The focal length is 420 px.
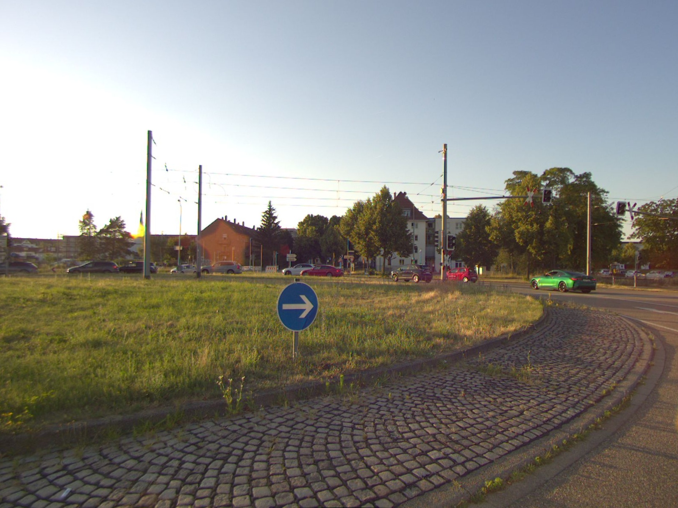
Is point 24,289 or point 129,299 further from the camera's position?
point 24,289

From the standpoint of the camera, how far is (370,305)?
36.0ft

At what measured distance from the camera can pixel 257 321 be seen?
7.46 m

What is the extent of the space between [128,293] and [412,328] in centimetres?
830

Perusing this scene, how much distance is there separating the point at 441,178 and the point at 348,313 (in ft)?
63.3

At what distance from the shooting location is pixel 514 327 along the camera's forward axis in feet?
26.3

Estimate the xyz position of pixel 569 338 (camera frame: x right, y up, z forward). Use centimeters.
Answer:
(416, -147, 745)

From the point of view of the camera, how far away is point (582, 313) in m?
11.4

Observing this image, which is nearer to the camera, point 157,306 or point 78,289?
point 157,306

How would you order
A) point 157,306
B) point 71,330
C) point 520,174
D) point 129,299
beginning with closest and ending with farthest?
point 71,330 < point 157,306 < point 129,299 < point 520,174

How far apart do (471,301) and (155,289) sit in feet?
32.4

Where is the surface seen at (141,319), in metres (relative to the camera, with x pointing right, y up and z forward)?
(-3.56, -1.13, 7.55)

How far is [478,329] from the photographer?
7594 millimetres

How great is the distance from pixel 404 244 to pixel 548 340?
5122 cm

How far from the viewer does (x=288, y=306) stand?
204 inches

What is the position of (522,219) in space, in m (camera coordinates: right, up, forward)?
(19.97, 3.55, 45.11)

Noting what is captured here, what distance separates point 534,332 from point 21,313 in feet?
32.6

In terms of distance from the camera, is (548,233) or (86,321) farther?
(548,233)

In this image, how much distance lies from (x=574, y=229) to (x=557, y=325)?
193ft

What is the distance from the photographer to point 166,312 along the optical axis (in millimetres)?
8142

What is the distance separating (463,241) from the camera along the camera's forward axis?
194 ft

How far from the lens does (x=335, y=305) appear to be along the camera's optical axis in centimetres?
1016

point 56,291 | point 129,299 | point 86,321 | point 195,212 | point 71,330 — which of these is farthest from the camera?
point 195,212
